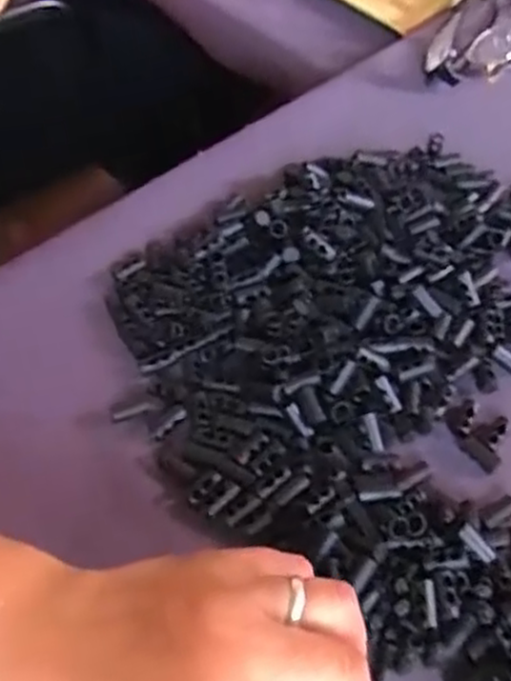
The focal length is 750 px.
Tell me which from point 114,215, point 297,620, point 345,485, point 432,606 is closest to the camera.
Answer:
point 297,620

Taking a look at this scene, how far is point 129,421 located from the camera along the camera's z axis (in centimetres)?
36.1

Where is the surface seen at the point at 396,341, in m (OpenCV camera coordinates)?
(0.069, 0.000, 0.366)

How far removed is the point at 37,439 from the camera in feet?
1.191

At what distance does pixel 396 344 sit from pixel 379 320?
0.048 ft

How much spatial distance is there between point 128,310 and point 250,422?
0.302 feet

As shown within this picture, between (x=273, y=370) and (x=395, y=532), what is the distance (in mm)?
98

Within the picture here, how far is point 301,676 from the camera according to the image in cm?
23.8

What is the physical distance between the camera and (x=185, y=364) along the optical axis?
1.233ft

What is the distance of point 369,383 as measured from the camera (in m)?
0.354

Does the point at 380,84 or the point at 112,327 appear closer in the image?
the point at 112,327

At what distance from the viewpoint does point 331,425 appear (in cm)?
34.7

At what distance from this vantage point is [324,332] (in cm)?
36.5

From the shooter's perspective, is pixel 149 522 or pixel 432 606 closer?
pixel 432 606

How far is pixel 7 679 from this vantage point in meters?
0.242

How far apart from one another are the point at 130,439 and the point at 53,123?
0.525 metres

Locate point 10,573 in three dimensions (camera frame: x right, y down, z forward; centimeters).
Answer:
(-8.5, 8.1, 26.6)

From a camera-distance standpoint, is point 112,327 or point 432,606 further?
point 112,327

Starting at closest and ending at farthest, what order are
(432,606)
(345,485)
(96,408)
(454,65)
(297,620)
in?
(297,620) → (432,606) → (345,485) → (96,408) → (454,65)

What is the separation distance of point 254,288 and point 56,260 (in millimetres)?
113

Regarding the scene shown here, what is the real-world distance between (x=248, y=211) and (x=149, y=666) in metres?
0.258

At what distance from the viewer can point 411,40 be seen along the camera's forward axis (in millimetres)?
532

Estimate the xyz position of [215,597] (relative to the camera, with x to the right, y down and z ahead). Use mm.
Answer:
(-13, 84, 247)
